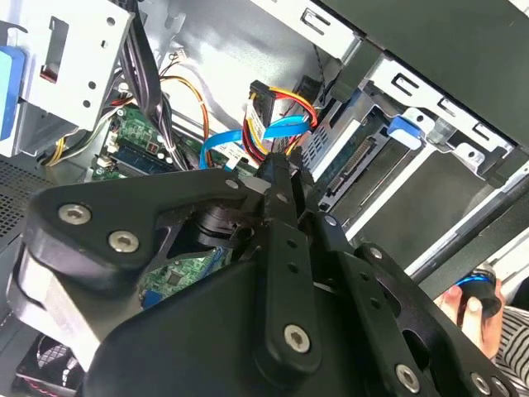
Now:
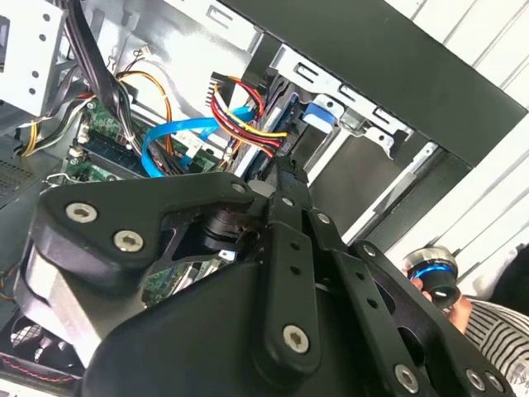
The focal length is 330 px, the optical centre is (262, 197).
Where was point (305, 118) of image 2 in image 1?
[391, 133]
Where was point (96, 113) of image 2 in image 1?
[126, 121]
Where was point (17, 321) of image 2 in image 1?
[42, 341]
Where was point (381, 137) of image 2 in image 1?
[471, 154]
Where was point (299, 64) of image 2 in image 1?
[398, 75]
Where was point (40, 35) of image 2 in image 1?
[102, 42]
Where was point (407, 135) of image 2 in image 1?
[506, 152]
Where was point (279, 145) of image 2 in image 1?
[355, 160]
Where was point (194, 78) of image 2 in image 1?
[232, 86]
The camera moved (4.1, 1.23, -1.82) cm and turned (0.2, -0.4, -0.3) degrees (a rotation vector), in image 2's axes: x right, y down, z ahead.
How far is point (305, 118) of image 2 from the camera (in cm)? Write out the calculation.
In image 1: (391, 133)
Lens distortion: small
Without the rotation = (391, 133) rotated by (-0.2, 0.4, 0.3) degrees = (394, 135)
Disparity in x = 394 - 305 = 89 px
Pixels from centre = 394 - 262 = 132 px
Depth = (focal length * move right - pixels from centre * move ahead) / disparity = (330 * 4.1 - 132 * (-1.82)) / 89 = (1353 - (-240.24)) / 89 = 1593.24 / 89 = 17.9 cm
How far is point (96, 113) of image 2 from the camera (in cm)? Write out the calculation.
In image 1: (126, 121)
Lens distortion: small
Without the rotation = (126, 121) rotated by (-0.2, 0.4, 0.3) degrees = (129, 122)
Disparity in x = 129 - 96 = 33 px
Pixels from centre = 129 - 262 = -133 px
Depth = (focal length * move right - pixels from centre * move ahead) / disparity = (330 * 4.1 - (-133) * (-1.82)) / 33 = (1353 - 242.06) / 33 = 1110.94 / 33 = 33.7 cm
